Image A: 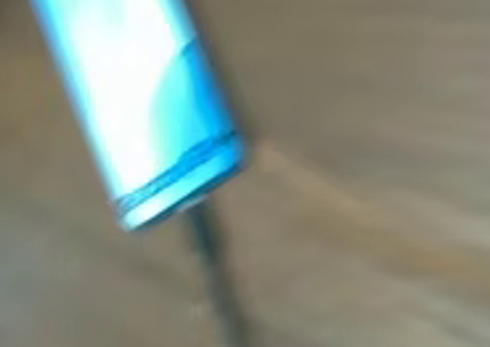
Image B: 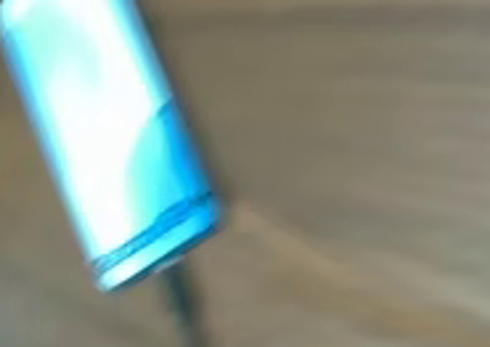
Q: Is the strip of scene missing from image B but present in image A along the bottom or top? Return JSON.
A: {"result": "bottom"}
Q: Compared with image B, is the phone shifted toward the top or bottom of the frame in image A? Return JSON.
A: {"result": "top"}
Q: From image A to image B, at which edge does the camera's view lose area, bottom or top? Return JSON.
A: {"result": "bottom"}
